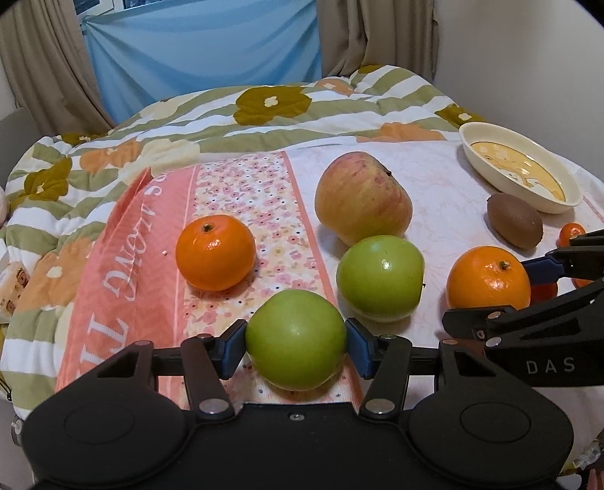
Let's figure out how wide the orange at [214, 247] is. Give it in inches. Something like 2.2 inches.
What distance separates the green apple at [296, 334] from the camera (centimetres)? About 12.2 centimetres.
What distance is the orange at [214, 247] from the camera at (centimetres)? Approximately 17.9 centimetres.
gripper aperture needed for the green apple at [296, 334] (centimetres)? Probably around 4.9 centimetres.
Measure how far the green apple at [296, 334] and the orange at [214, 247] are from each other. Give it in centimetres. 8.9 centimetres
